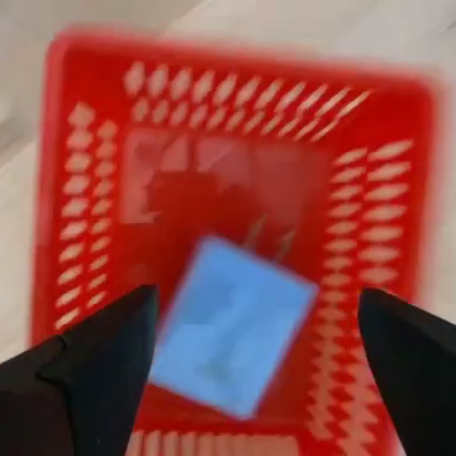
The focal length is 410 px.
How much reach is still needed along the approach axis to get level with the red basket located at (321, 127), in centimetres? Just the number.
6.5

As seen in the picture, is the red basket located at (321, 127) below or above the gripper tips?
above

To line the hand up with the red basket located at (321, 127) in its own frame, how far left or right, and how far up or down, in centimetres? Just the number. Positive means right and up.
(2.9, 4.0)

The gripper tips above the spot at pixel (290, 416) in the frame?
yes

